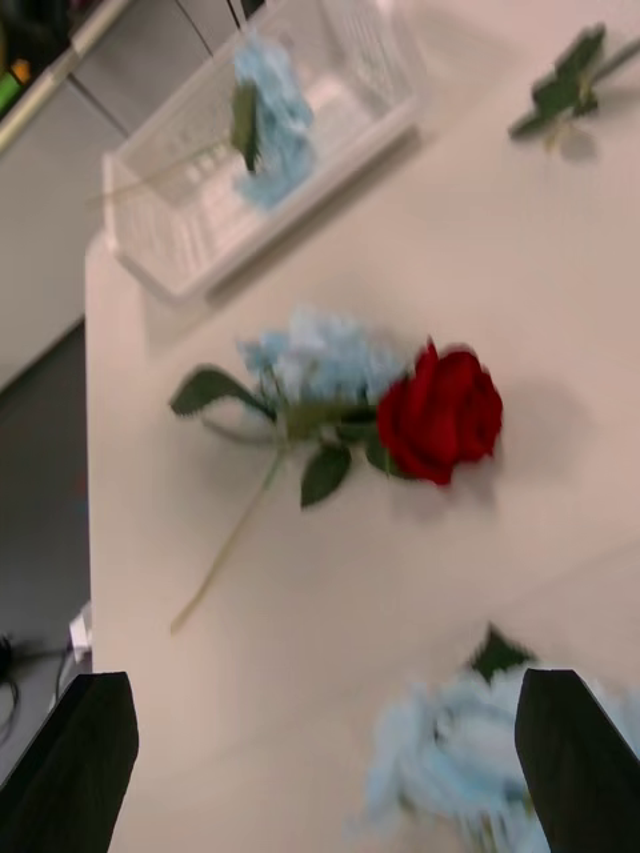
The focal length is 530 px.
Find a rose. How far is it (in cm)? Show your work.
Position in the image: (447, 409)
Edge pixels: (400, 467), (485, 369)
Span in pixels = sqrt((485 - 400)^2 + (467 - 369)^2) = 130 px
Physical span: about 7.9 cm
Depth = focal length * physical span / span in pixels = 530 * 7.9 / 130 = 32.2 cm
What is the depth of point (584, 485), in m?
0.305
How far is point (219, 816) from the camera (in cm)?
33.9
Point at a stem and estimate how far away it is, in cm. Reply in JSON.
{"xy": [276, 463], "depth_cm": 45.0}
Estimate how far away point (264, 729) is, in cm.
34.8
